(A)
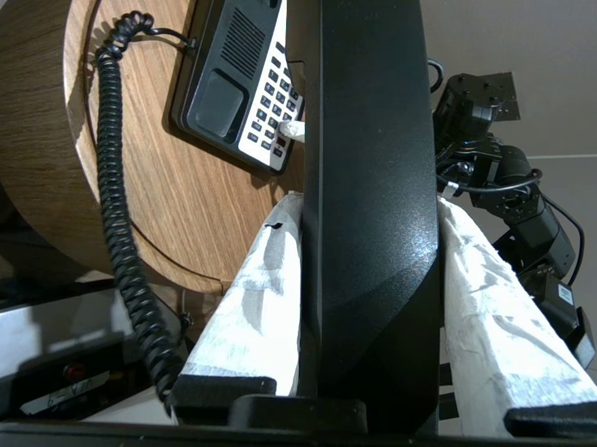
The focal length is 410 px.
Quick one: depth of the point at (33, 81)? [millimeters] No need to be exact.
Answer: 322mm
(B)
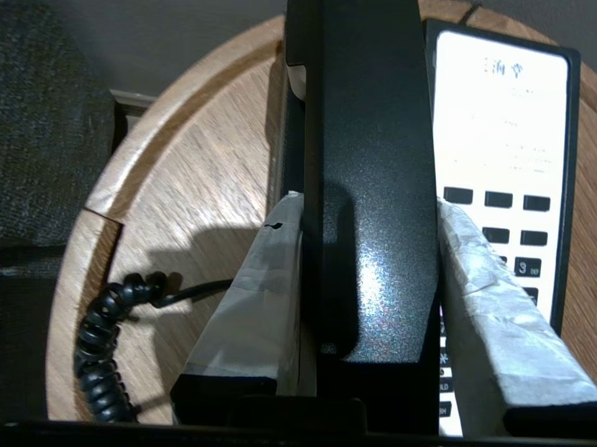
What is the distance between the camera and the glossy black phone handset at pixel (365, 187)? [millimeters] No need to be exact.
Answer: 97mm
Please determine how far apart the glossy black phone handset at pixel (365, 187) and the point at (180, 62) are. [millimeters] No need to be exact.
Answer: 547mm
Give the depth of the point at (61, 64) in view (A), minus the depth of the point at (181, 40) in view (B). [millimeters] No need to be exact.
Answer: -200mm
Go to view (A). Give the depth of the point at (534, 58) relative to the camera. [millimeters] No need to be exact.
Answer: 679mm
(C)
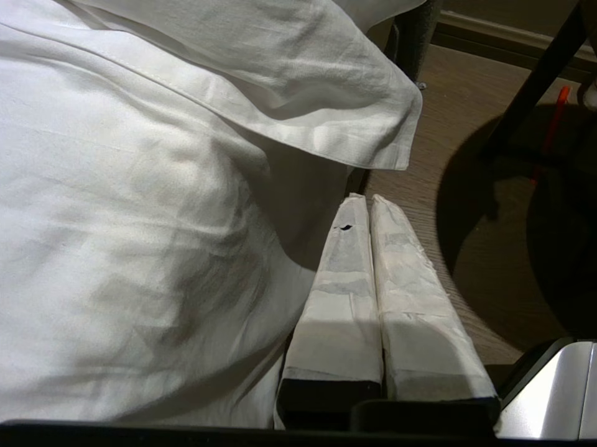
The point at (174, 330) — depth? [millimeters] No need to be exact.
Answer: 173mm
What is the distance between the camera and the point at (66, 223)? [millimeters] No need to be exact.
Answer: 153mm
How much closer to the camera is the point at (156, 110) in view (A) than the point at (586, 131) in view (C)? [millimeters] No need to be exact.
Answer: 344mm
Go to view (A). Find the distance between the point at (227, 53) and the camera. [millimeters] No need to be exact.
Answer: 392mm
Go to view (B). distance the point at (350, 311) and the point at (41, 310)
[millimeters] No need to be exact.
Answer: 569mm
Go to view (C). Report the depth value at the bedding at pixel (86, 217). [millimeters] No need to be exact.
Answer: 155mm
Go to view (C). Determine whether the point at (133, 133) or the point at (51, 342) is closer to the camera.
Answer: the point at (51, 342)
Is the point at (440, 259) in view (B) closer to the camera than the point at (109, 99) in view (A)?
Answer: yes
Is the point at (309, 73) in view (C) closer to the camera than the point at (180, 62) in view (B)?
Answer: yes
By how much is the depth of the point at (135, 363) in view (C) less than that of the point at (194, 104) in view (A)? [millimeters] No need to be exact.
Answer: 218mm
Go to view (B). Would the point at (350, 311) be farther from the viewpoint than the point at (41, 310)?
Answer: no
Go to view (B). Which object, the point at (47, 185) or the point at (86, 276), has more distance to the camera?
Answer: the point at (47, 185)
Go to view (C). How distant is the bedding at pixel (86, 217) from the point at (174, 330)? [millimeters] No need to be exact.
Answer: 57mm
